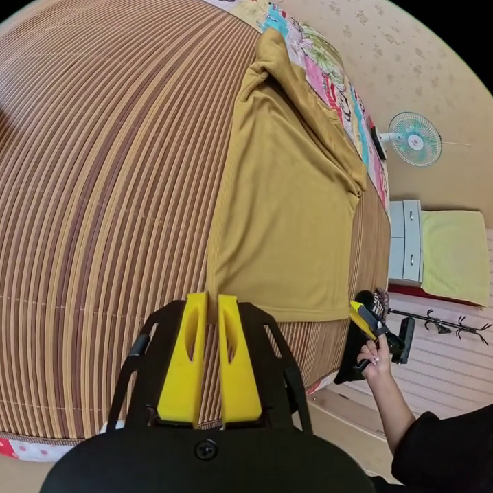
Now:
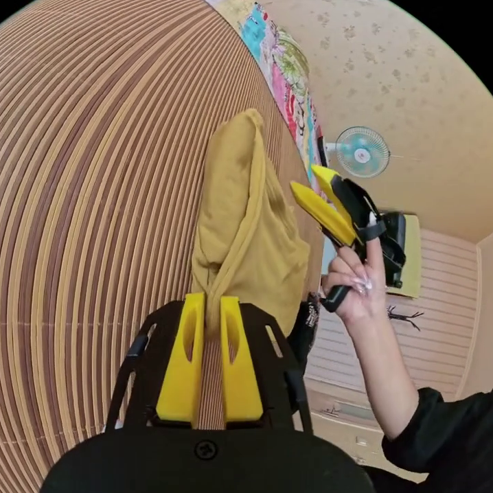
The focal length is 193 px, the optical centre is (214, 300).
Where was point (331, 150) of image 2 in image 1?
[386, 140]
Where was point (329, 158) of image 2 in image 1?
[385, 149]
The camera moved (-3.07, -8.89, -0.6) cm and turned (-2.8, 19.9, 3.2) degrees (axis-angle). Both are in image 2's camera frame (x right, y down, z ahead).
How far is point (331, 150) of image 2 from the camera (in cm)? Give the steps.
Same point in image 1: (386, 140)
Lens distortion: too large to triangulate
Depth by eye ≈ 88.6 cm
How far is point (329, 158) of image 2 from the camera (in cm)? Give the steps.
Same point in image 1: (385, 149)
Lens distortion: too large to triangulate
Depth by eye ≈ 93.3 cm
